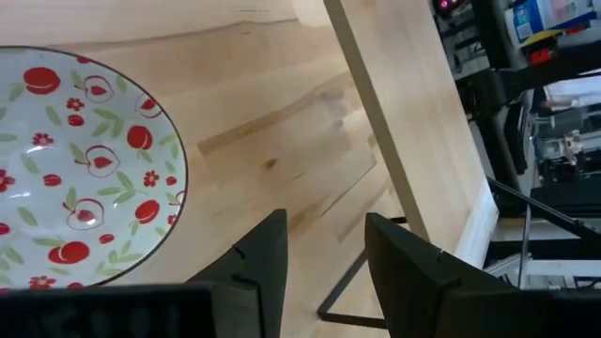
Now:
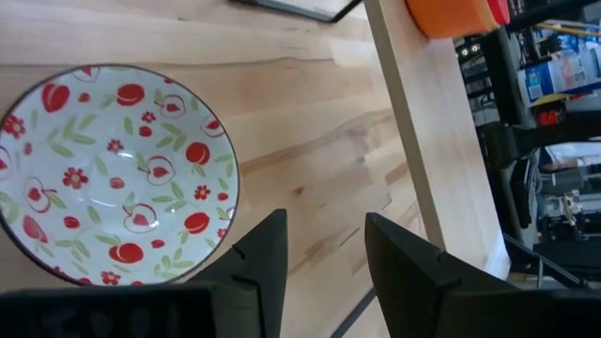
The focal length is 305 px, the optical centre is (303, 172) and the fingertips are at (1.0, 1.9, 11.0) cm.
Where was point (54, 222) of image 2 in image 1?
out of view
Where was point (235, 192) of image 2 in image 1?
[183, 174]
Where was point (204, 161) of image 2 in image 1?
[147, 145]
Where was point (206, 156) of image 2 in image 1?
[148, 139]
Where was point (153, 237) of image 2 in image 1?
[101, 232]
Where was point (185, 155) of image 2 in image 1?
[127, 141]
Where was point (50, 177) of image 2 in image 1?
out of view
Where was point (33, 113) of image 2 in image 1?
out of view
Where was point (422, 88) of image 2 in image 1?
[385, 50]
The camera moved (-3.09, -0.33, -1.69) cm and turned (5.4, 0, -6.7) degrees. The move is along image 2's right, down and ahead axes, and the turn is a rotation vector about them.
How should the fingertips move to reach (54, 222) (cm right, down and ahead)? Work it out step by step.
Same point in image 1: out of view, so can't triangulate
Depth ≈ 16.7 cm
Right of the camera ≈ -13.8 cm
Down from the camera ≈ 2.8 cm
From the fingertips = (right, down, depth) - fingertips = (-13.8, 2.8, 16.7) - (1.0, 1.9, 11.0) = (-14.8, 0.9, 5.7) cm
Between the fingers? no
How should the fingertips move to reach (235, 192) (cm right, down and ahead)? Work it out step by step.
Same point in image 1: (183, 174)
Lens distortion: small
Without the rotation = (183, 174) rotated by (-5.4, 0, 6.7) degrees = (182, 189)
Disparity in x = 182 - 235 = -53 px
Pixels from centre = 182 - 303 = -121 px
Depth = (focal length × move right - pixels from centre × move ahead) / disparity = (305 × (-3.09) - (-121) × (-1.69)) / (-53) = (-942.45 - 204.49) / (-53) = -1146.94 / (-53) = 21.6 cm
Right of the camera = (x - centre x) × depth / focal length = (235 - 303) × 21.6 / 305 = -4.8 cm
Down from the camera = (y - centre y) × depth / focal length = (192 - 172) × 21.6 / 305 = 1.4 cm
From the fingertips = (right, down, depth) - fingertips = (-4.8, 1.4, 21.6) - (1.0, 1.9, 11.0) = (-5.8, -0.5, 10.6) cm
Between the fingers? no
